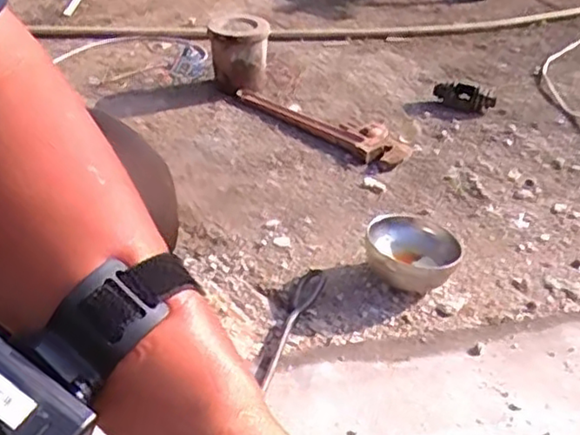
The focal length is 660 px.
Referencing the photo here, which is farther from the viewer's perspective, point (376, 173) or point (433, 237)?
point (376, 173)

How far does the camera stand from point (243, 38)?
1468 mm

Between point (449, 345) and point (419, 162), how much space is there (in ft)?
1.59

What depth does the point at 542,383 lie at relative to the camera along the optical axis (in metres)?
0.76

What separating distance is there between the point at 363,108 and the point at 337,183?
0.32m

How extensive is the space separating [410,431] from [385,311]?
8.06 inches

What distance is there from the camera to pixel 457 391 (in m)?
0.75

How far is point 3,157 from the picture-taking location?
29.8 cm

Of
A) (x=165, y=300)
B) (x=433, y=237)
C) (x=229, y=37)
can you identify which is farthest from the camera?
(x=229, y=37)

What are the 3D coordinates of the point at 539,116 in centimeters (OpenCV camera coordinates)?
(50.3, -20.4, 132.5)

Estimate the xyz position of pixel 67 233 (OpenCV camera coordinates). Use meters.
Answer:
(-0.100, 0.007, 0.299)

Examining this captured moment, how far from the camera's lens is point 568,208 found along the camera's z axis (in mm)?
1038

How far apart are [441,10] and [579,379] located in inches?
60.72

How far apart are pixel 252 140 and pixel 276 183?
0.17m

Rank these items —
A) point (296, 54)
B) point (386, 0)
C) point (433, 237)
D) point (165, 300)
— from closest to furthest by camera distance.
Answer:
point (165, 300), point (433, 237), point (296, 54), point (386, 0)

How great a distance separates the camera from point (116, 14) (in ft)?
6.71

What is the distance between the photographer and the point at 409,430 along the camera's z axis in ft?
2.31

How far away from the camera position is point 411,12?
207.1cm

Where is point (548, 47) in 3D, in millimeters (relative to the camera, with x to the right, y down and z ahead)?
(646, -425, 1643)

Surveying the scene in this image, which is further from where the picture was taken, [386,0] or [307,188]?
[386,0]

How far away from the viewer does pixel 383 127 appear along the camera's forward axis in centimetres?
132.4

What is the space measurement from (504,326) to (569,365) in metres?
0.09

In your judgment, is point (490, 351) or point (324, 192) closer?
point (490, 351)
